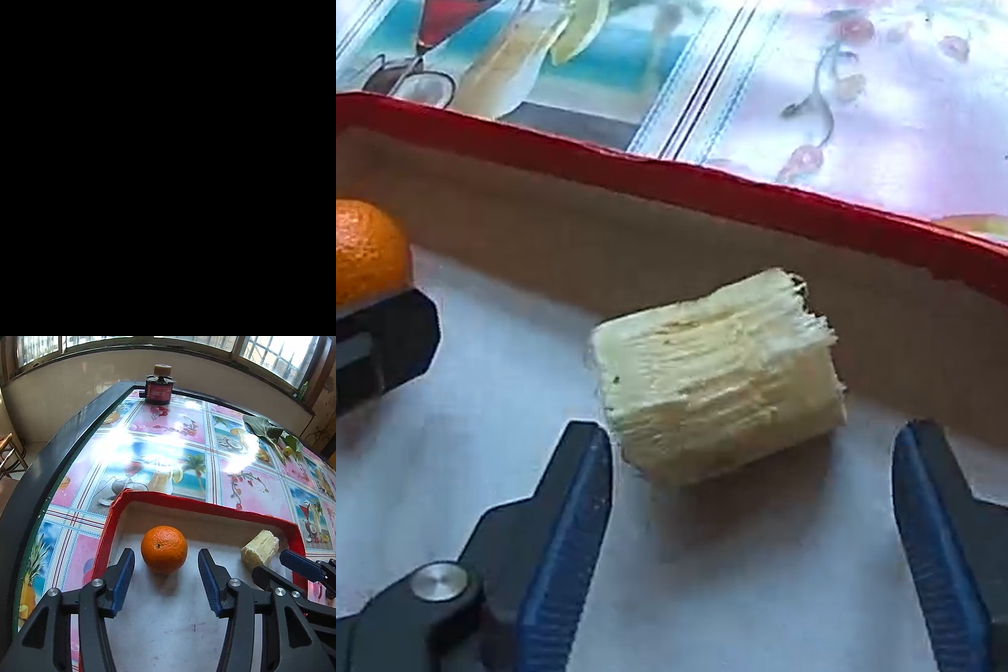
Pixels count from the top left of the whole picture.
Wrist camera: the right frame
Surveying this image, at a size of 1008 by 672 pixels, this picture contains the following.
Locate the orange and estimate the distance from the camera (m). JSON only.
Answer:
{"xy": [342, 259], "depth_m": 0.151}

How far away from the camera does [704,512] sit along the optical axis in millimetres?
140

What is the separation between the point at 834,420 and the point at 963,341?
0.031 meters

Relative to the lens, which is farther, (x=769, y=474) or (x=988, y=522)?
(x=769, y=474)

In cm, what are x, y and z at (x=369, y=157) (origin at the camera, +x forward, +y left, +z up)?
(19.1, 8.4, 4.7)

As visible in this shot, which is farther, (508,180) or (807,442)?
(508,180)

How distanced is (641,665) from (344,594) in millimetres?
70

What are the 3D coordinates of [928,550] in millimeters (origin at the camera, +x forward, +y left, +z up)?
(94, -33, -29)

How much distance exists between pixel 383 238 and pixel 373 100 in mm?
42

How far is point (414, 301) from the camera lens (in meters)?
0.146

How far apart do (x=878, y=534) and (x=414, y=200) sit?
13.8 centimetres

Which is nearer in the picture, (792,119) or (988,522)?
(988,522)

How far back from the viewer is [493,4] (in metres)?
0.223

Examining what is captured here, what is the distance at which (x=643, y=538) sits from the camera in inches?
5.54

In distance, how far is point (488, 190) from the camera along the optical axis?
0.176m

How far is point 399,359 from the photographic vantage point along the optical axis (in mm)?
144

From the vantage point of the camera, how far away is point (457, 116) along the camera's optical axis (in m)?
0.158

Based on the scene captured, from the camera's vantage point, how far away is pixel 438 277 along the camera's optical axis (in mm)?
178
